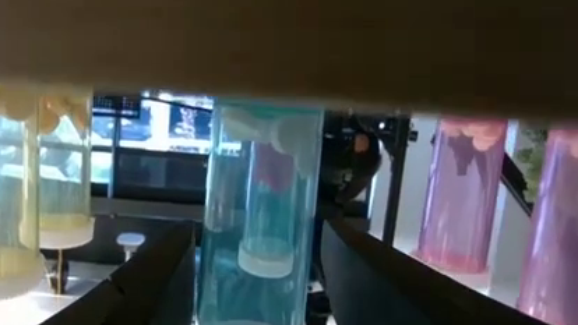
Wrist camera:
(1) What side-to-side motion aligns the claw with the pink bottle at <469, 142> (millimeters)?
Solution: right by 74 mm
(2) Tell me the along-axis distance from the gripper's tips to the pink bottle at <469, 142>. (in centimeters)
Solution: approx. 5.6 cm
